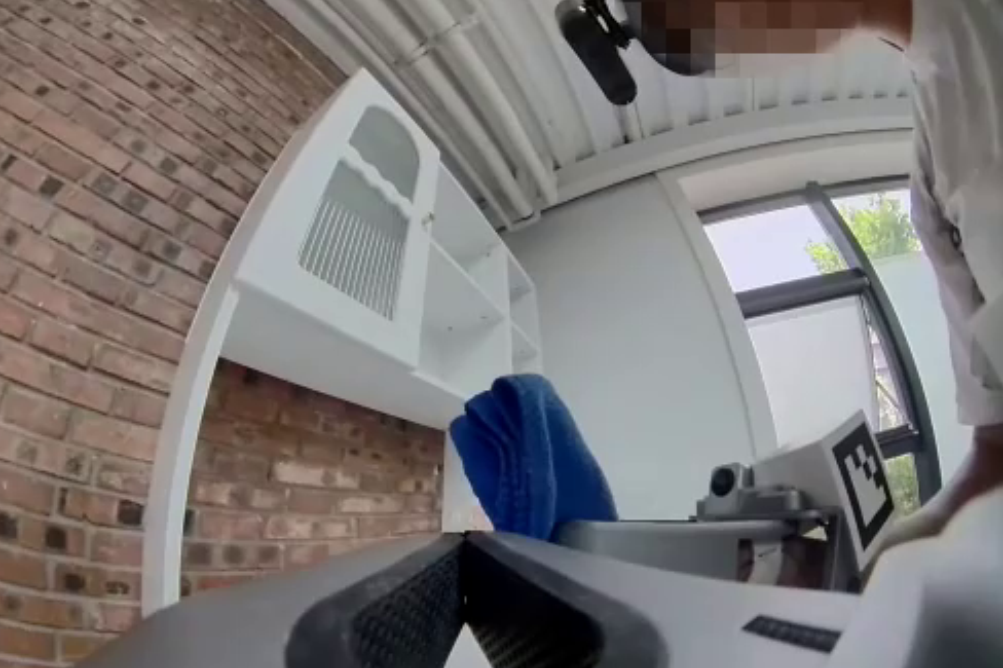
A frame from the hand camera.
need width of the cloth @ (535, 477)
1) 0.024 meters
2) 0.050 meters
2) 0.050 meters
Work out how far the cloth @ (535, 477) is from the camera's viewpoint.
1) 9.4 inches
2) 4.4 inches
2) 4.4 inches
